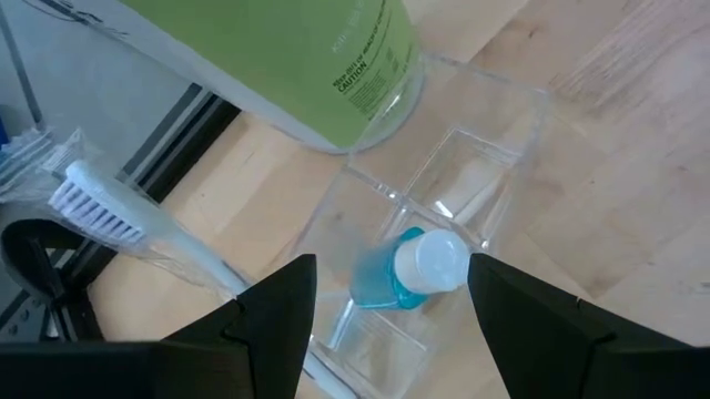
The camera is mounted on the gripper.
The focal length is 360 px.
Query: For this image, is the blue white-capped tube at (416, 272) less than 200 millimetres away from the camera?
Result: yes
Query: Looking at this photo, what's the depth of the green container at (287, 61), in mm? Leave out the unit.
Result: 138
Query: ok so the point at (67, 318) and the point at (648, 150), which one is further away from the camera in this shot
Result: point at (67, 318)
Query: What depth does the camera see the point at (368, 187) at, in mm? Leave out the unit.
Result: 231
